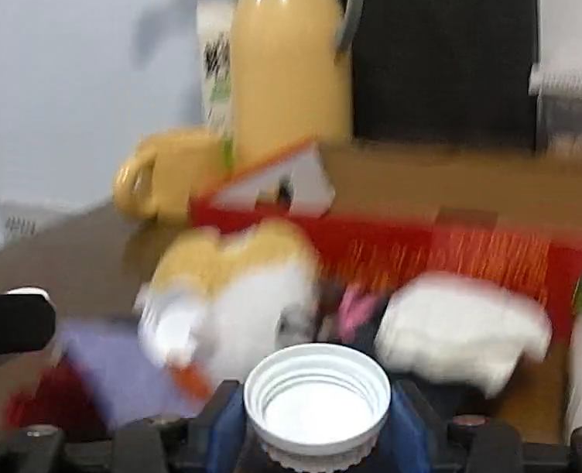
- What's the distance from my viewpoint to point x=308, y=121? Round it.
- 61 centimetres
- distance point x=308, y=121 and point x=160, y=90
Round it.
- 49 centimetres
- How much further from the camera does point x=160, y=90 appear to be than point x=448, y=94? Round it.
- 34 centimetres
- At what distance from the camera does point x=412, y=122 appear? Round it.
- 70 centimetres
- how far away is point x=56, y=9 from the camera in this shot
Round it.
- 107 centimetres
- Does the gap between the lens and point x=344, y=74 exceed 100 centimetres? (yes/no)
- No
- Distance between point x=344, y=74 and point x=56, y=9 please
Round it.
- 77 centimetres
